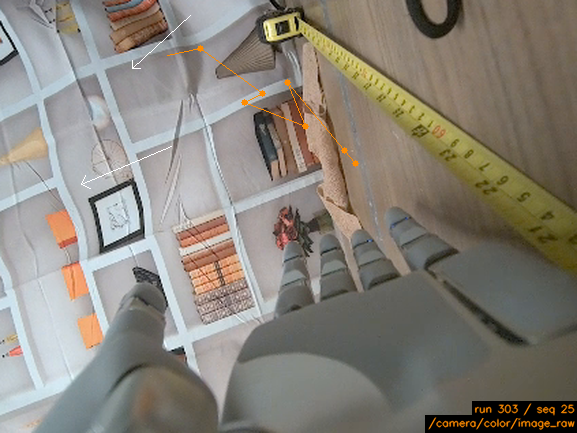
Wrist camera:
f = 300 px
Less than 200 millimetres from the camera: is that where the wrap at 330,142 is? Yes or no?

No.

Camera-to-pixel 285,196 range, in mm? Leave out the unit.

587

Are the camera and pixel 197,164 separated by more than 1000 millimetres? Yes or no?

No.

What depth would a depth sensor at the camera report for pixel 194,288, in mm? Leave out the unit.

588

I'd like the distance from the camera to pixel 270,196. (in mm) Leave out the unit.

587

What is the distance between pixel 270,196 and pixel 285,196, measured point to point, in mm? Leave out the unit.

29

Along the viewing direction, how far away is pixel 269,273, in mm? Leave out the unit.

588

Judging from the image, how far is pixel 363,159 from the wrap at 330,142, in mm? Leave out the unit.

121

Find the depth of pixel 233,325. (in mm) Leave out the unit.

588

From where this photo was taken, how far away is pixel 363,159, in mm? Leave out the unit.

305

